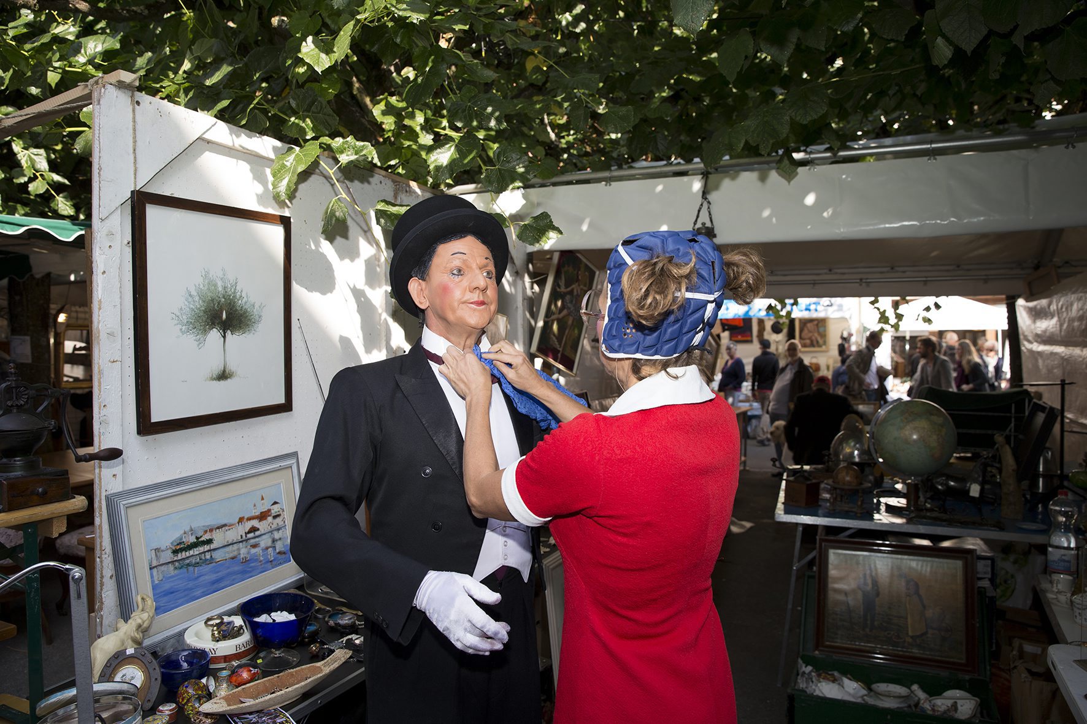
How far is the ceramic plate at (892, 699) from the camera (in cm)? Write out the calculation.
Endpoints: (862, 698), (915, 698)
True span ≈ 24.3 cm
Apparent span = 915 - 862 = 53 px
Focal length ≈ 710 px
Depth = focal length * true span / apparent span = 710 * 24.3 / 53 = 325.5 cm
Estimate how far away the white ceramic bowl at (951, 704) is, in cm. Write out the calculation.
Endpoints: (924, 702), (978, 711)
True span ≈ 24.2 cm
Apparent span = sqrt((978 - 924)^2 + (711 - 702)^2) = 55 px
Depth = focal length * true span / apparent span = 710 * 24.2 / 55 = 312.4 cm
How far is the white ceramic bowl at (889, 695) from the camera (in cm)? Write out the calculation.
Endpoints: (870, 685), (912, 699)
True span ≈ 20.5 cm
Apparent span = sqrt((912 - 870)^2 + (699 - 685)^2) = 44 px
Depth = focal length * true span / apparent span = 710 * 20.5 / 44 = 330.8 cm
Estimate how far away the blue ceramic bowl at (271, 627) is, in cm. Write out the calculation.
Endpoints: (239, 608), (314, 608)
True span ≈ 24.8 cm
Apparent span = 314 - 239 = 75 px
Depth = focal length * true span / apparent span = 710 * 24.8 / 75 = 234.8 cm
